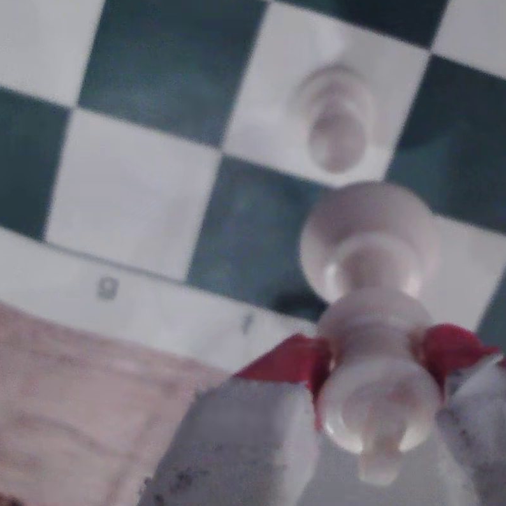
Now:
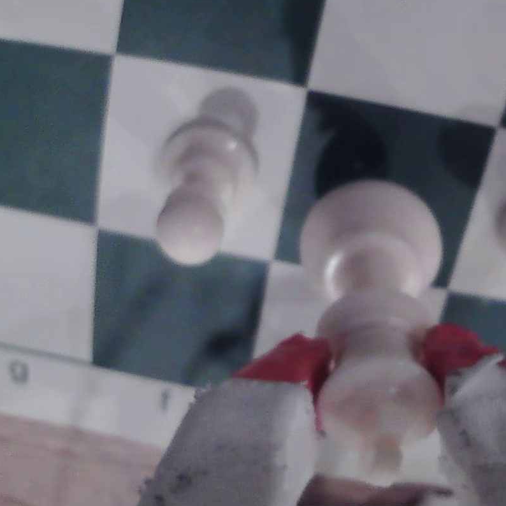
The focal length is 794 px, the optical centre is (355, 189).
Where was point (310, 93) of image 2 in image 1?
[432, 57]
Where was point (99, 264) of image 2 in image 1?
[216, 187]
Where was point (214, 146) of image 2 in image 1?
[350, 88]
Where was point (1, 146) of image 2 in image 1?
[146, 69]
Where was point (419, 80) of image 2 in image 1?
out of view
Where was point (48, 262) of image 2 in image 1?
[168, 182]
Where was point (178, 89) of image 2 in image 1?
[323, 38]
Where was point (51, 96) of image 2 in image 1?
[205, 29]
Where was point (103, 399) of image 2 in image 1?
[186, 320]
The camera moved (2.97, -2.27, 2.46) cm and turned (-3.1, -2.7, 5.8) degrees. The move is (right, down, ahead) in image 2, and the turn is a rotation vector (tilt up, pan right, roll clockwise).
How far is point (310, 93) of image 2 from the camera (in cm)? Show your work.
Same point in image 1: (432, 57)
Lens distortion: small
With the camera's turn undone = (432, 57) rotated by (3.1, 2.7, -5.8) degrees = (455, 2)
Parallax in x = 455 - 310 = 145 px
Pixels from centre = 455 - 355 = 100 px
Depth = (focal length * move right - pixels from centre * move ahead) / parallax = (794 * 2.97 - 100 * 2.46) / 145 = (2358.18 - 246) / 145 = 2112.18 / 145 = 14.6 cm
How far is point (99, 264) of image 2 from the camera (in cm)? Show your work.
Same point in image 1: (216, 187)
Lens distortion: too large to triangulate
Depth by eye ≈ 15.5 cm
